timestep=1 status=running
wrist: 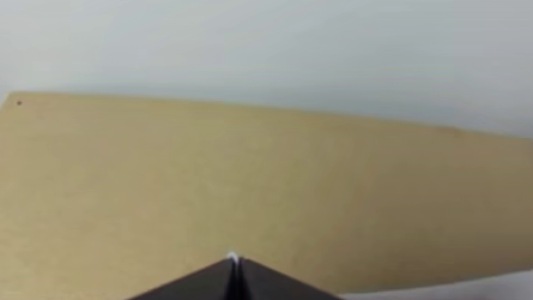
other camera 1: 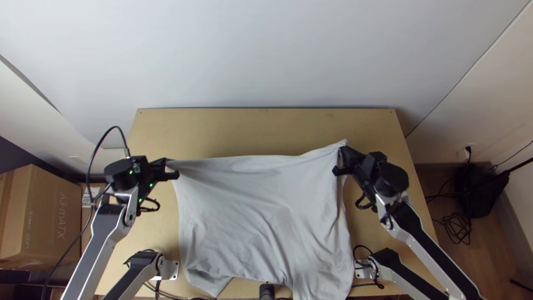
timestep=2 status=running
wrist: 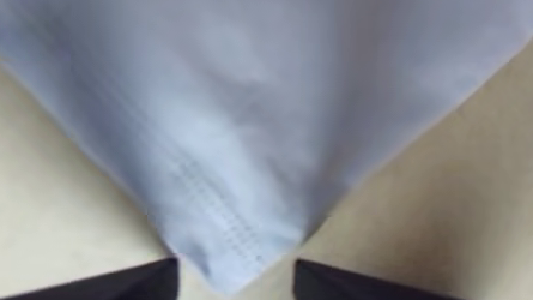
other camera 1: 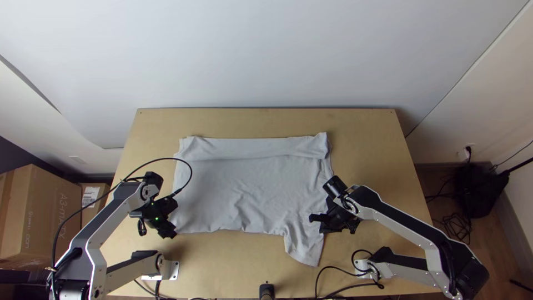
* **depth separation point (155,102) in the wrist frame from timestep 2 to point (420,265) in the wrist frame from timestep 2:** 0.044 meters
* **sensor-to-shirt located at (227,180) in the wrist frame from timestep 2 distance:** 0.111 meters
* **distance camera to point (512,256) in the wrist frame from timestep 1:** 0.375 meters
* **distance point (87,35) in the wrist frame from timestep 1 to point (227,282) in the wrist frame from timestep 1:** 0.438 meters
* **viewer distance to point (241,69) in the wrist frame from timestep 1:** 0.491 meters
